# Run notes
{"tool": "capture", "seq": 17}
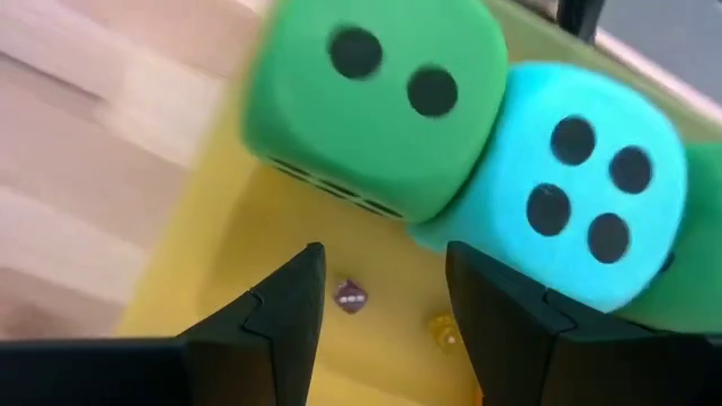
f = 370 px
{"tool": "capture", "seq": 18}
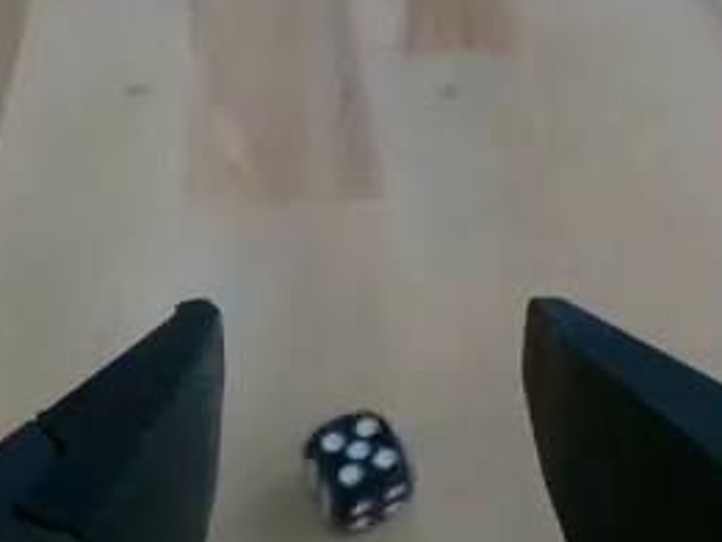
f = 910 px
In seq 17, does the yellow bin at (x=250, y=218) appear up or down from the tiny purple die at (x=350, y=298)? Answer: Up.
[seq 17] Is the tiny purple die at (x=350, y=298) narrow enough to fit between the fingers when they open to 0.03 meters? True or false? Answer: True.
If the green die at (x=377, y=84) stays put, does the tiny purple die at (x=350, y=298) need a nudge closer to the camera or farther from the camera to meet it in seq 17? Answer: Closer.
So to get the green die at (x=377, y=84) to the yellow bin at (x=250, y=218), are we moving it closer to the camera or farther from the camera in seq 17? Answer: Farther.
